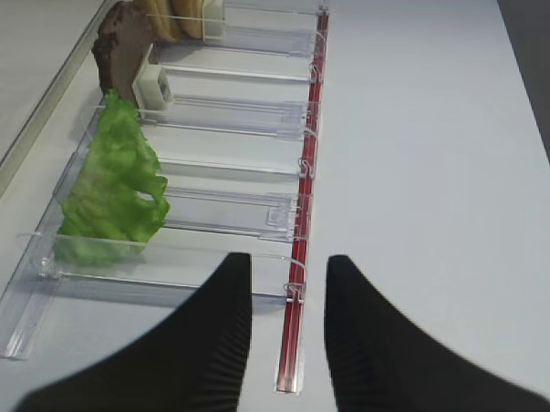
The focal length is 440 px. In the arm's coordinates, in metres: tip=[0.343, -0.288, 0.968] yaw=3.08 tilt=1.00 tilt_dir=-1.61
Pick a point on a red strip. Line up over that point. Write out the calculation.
Red strip: at (305, 199)
Going straight down, the gripper lands at: (298, 399)
Offset right in the image ≈ 0.005 m
Offset up in the image ≈ 0.143 m
Image right, in the arm's axes = (cos(yaw), sin(yaw)) = (cos(3.08), sin(3.08)) = (-0.998, 0.062)
Image up, in the arm's axes = (-sin(yaw), cos(yaw)) = (-0.062, -0.998)
Move = offset right × image right + offset up × image up = 0.005 × (-0.998, 0.062) + 0.143 × (-0.062, -0.998) = (-0.014, -0.142) m
Target = tip + move = (0.343, -0.288) + (-0.014, -0.142) = (0.329, -0.430) m
Length of the move = √((-0.014)² + (-0.142)²) = 0.143 m
Lined up to begin with (within 0.02 m)? 0.143 ≥ 0.02, so no
